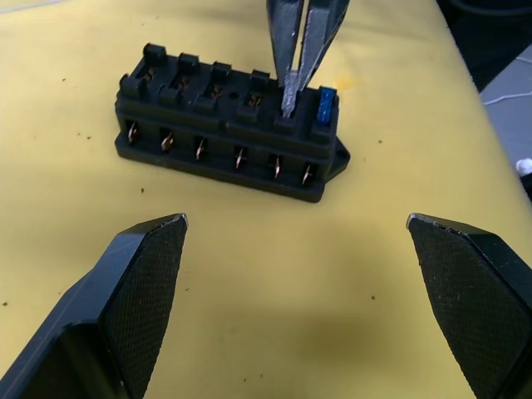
breadth of the black fuse box - 0.049 m
the black fuse box longest dimension - 0.104 m
the black fuse box distance to camera - 0.133 m
